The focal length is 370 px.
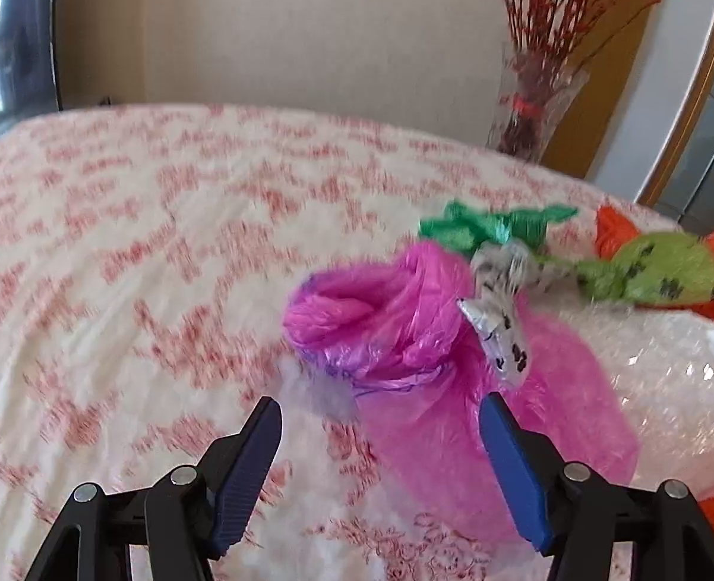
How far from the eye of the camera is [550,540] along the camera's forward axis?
0.170 ft

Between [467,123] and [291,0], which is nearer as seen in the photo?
[291,0]

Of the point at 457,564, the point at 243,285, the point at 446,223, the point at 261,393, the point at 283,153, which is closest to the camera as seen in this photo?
the point at 457,564

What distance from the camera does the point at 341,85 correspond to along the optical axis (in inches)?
29.50

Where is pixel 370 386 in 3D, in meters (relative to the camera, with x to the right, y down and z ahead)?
(0.005, 0.035, 0.131)

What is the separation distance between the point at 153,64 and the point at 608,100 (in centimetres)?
113.1

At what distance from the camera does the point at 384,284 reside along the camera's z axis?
0.474 feet

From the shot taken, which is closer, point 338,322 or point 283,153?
point 338,322

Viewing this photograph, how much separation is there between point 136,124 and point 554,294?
48.3 centimetres

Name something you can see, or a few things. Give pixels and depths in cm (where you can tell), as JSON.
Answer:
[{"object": "twisted green plastic bag", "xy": [479, 225], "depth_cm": 22.2}, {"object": "crumpled magenta plastic bag", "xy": [413, 349], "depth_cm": 12.6}, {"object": "clear bubble-wrap sheet", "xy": [675, 397]}]

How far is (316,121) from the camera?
0.391 m

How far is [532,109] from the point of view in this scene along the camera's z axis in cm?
43.3

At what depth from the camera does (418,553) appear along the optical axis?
112mm

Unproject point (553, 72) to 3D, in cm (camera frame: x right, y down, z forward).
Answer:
(25.9, -30.2, 38.2)

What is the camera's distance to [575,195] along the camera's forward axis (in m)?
0.366

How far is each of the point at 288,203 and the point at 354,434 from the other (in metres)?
0.175

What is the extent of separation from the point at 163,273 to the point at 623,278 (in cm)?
28.5

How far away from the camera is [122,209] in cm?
23.8
